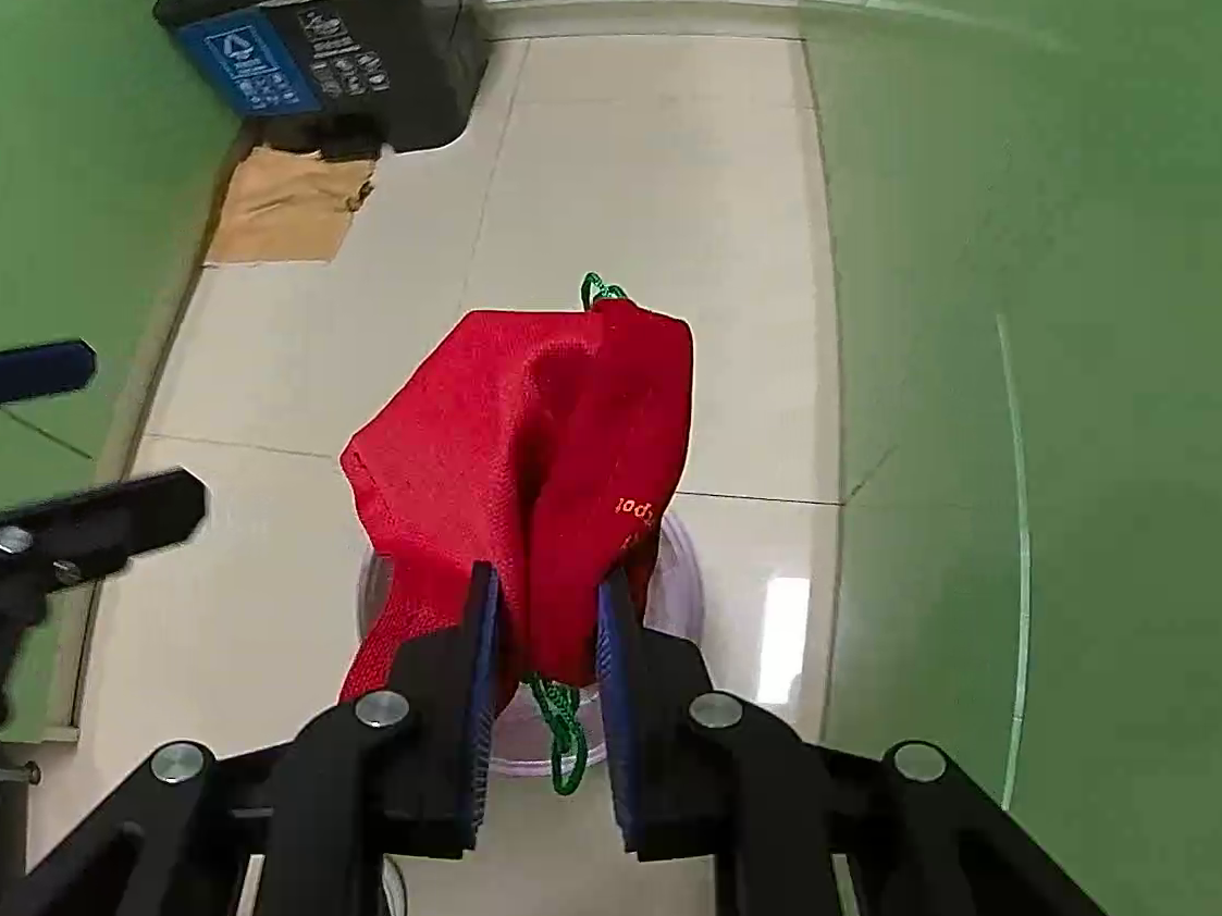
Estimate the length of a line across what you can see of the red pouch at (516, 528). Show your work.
Physical size ≈ 7.0 cm
Edge pixels: (516, 311), (516, 682)
Size in pixels = 682 - 311 = 371 px
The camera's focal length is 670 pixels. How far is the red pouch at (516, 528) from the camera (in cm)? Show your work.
Depth = focal length × physical size / size in pixels = 670 × 7.0 / 371 = 12.6 cm
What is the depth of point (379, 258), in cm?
87.8
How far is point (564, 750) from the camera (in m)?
0.15
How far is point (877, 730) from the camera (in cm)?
36.7
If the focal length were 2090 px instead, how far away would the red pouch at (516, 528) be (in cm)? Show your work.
Depth = focal length × physical size / size in pixels = 2090 × 7.0 / 371 = 39.4 cm
